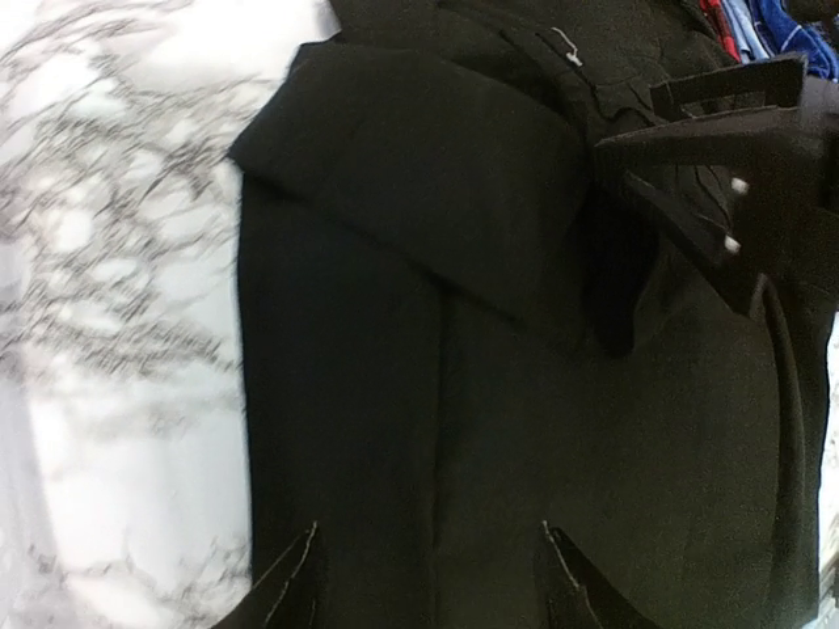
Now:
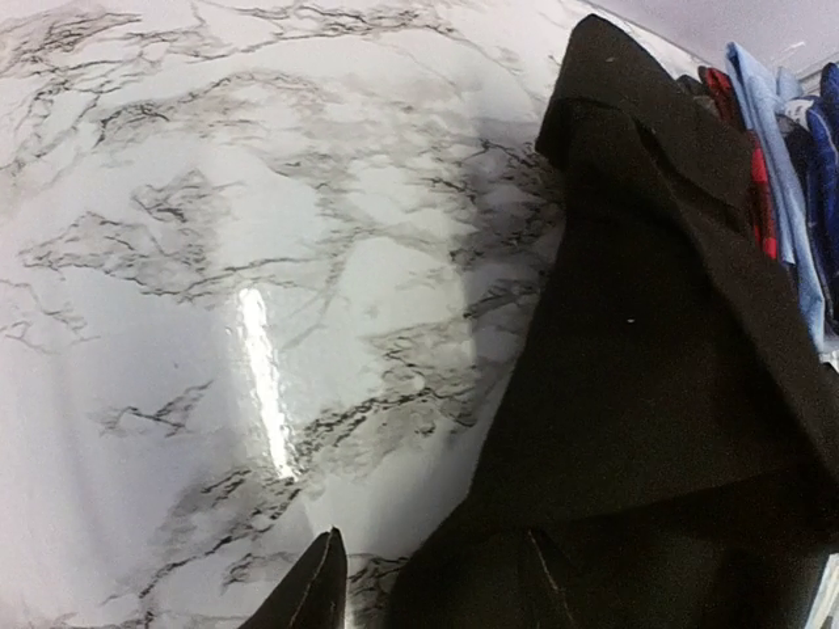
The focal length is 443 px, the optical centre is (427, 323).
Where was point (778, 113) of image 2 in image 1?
out of view
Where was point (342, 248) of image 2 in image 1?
out of view
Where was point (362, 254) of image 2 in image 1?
out of view
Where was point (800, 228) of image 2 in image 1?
[747, 26]
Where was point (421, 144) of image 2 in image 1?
out of view
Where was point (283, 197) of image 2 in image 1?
out of view
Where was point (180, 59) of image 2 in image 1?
out of view
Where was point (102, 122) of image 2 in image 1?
out of view
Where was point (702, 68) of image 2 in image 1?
out of view
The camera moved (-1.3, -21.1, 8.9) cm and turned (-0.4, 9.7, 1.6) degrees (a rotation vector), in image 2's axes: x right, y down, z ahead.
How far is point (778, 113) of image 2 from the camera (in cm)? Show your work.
Same point in image 1: out of view, so can't triangulate
Depth ≈ 21.7 cm
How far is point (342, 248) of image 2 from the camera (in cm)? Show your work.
Same point in image 1: out of view, so can't triangulate
Depth ≈ 14.0 cm
